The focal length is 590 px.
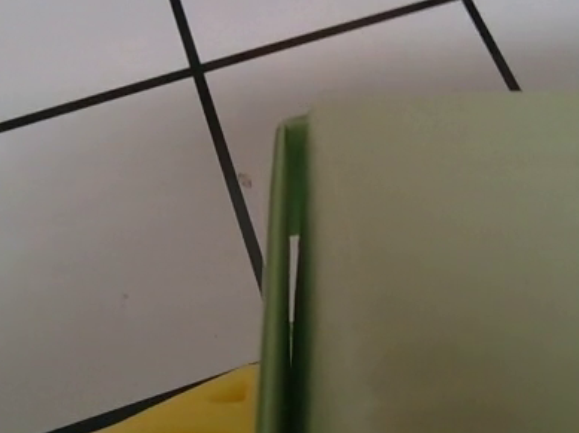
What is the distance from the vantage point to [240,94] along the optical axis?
7.74 inches

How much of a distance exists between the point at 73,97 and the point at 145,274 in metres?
0.068

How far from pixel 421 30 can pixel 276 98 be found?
58 millimetres

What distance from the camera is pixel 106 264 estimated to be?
0.589 feet

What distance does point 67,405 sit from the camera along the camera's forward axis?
0.167m

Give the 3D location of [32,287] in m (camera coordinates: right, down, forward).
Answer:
(-0.077, 0.021, 0.178)

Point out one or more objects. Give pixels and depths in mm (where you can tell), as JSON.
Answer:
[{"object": "black grid lines", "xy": [186, 45], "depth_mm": 203}, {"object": "paper box", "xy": [527, 313]}]

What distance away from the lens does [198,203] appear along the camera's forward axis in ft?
0.607

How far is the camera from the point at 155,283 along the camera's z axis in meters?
0.178

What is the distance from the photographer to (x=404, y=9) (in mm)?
206

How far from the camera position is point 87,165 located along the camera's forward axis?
189 mm

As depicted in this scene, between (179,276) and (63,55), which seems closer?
(179,276)

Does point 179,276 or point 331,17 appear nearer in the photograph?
point 179,276

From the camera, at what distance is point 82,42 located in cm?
20.4

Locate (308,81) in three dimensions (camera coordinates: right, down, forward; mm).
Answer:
(7, -46, 198)

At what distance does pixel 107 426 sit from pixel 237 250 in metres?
0.061

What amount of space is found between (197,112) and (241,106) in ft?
0.049
